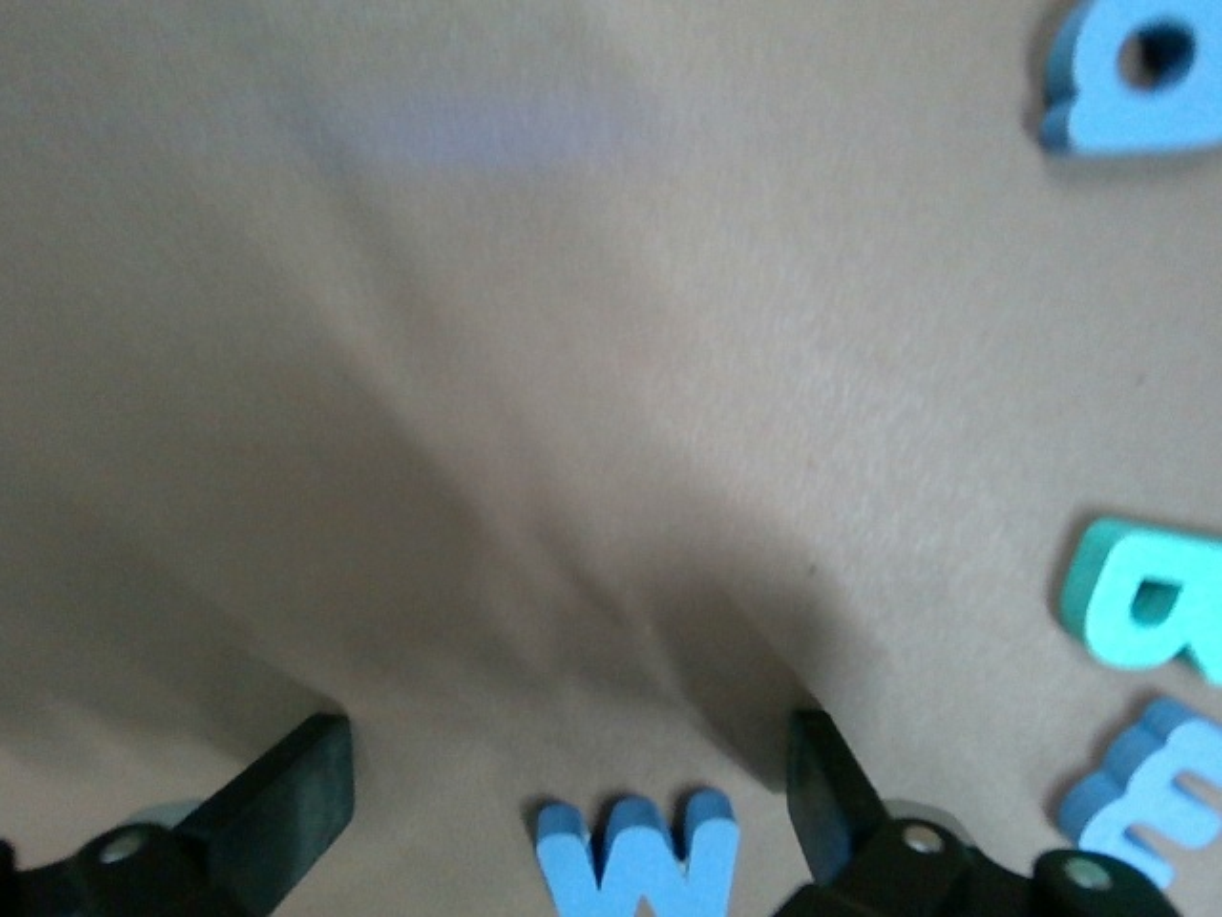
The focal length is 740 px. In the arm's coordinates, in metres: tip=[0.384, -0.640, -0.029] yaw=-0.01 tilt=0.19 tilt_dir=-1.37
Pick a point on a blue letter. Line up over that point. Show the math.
Blue letter: pixel (638, 860)
Going straight down, the gripper lands at: (570, 746)
Error right in the image ≈ 0.013 m
Error up in the image ≈ -0.005 m
Image right, in the arm's axes = (cos(yaw), sin(yaw)) = (cos(-0.01), sin(-0.01)) = (1.000, -0.010)
Image up, in the arm's axes = (-sin(yaw), cos(yaw)) = (0.010, 1.000)
Move = error right × image right + error up × image up = 0.013 × (1.000, -0.010) + (-0.005) × (0.010, 1.000) = (0.013, -0.005) m
Goal = tip + move = (0.384, -0.640) + (0.013, -0.005) = (0.397, -0.645) m
Length of the move = √(0.013² + (-0.005)²) = 0.014 m
Lined up already (within 0.02 m)? 0.014 < 0.02, so yes
